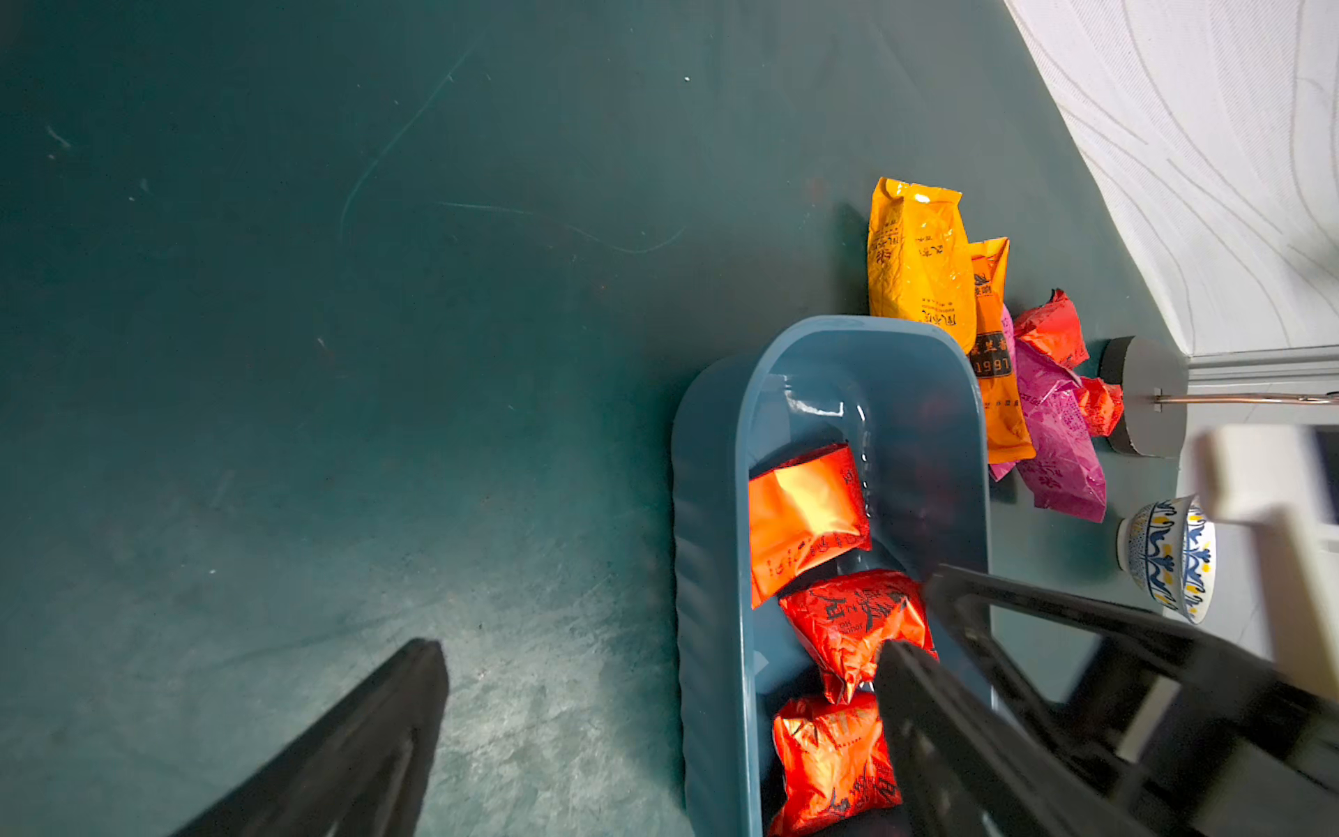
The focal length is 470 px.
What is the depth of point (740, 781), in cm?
15.2
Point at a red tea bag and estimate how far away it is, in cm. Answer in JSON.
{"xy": [858, 612], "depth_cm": 23.0}
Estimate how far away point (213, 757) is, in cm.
13.6
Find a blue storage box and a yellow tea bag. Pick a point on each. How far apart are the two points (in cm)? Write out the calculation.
Blue storage box: at (872, 381), depth ≈ 25.5 cm
Yellow tea bag: at (918, 236), depth ≈ 26.5 cm
Offset across the image ≈ 8.3 cm
Depth offset = 26.5 − 25.5 = 1.0 cm
Straight-line distance = √(offset across the image² + depth offset²) = √(8.3² + 1.0²) = 8.4 cm
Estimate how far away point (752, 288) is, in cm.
24.5
